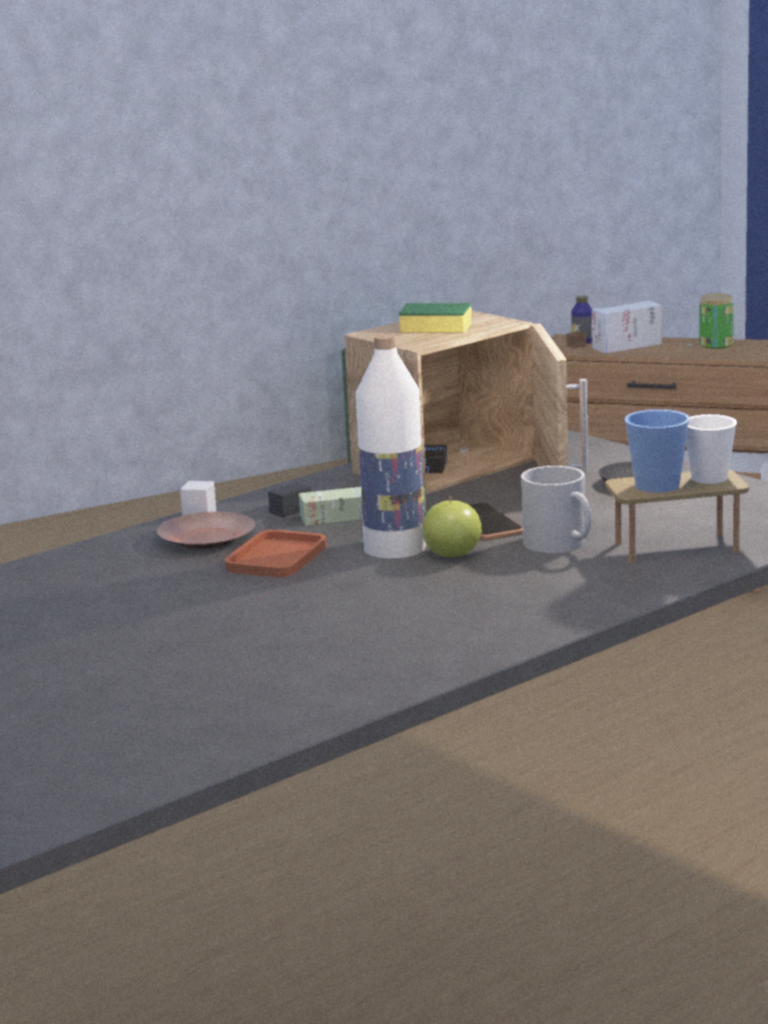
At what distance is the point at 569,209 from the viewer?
6.228 m

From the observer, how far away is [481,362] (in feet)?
10.773

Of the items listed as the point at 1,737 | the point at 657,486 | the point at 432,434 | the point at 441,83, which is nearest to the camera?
the point at 1,737

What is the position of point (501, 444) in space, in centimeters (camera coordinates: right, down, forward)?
(19.3, -11.1, 329.4)

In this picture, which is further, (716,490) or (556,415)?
(556,415)

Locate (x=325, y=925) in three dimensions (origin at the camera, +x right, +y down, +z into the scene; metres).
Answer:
(-0.101, 0.716, 3.475)

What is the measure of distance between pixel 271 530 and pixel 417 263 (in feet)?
10.524

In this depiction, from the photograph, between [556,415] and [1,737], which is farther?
[556,415]

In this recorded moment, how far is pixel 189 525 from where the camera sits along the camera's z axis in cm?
298.8

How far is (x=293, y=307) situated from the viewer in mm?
5884

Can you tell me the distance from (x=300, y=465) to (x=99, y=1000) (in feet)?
9.565

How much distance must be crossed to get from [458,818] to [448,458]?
882 mm

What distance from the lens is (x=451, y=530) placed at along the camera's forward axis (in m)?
2.785

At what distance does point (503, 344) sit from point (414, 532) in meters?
0.518

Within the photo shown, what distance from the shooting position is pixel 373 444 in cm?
279.0

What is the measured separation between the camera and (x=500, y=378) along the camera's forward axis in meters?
3.257

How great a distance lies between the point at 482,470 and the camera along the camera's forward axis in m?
3.190

